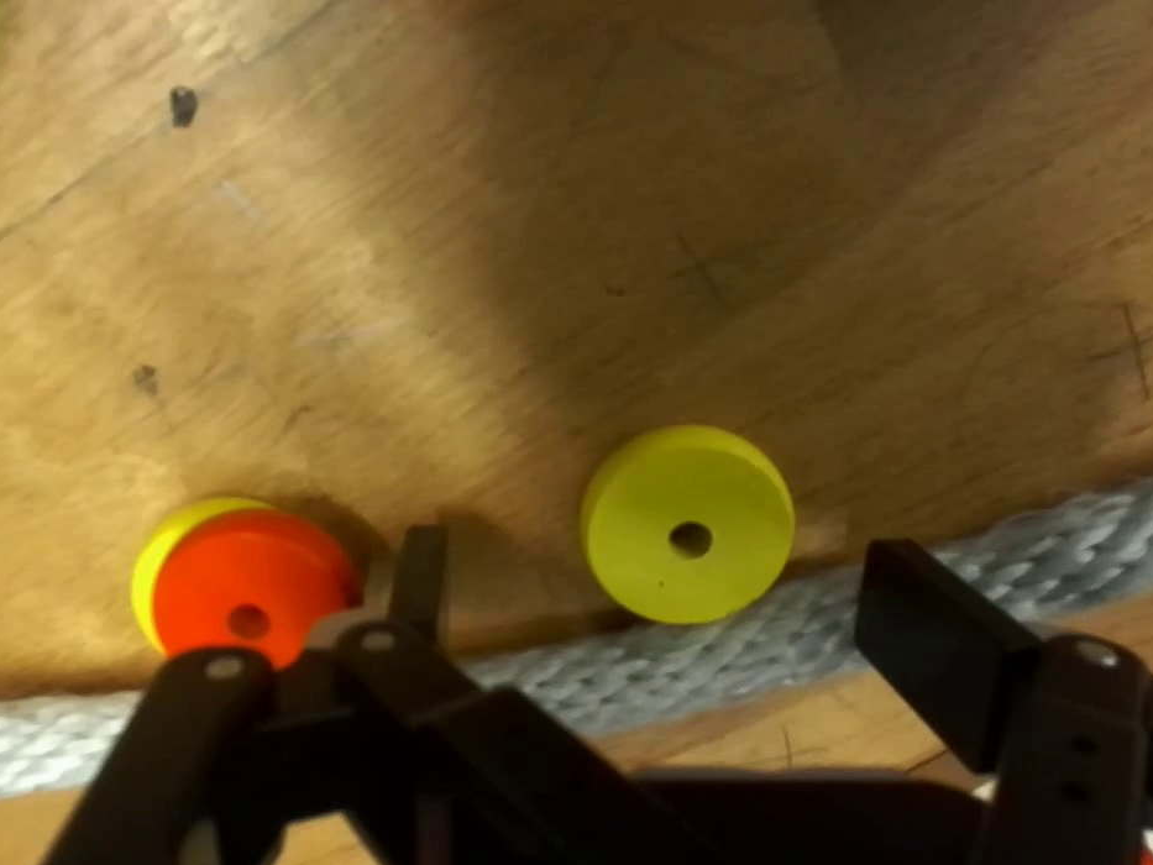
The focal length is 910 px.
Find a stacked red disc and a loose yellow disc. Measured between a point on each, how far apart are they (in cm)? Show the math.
Stacked red disc: pixel (253, 593), depth ≈ 15.4 cm
Loose yellow disc: pixel (674, 562), depth ≈ 16.1 cm
Offset in the image plane ≈ 7.3 cm
Depth offset = 16.1 - 15.4 = 0.7 cm
Distance = sqrt(offset in the image plane^2 + depth offset^2) = sqrt(7.3^2 + 0.7^2) = 7.3 cm
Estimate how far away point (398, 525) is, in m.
0.170
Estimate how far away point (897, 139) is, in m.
0.141
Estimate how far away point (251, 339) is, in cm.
15.8
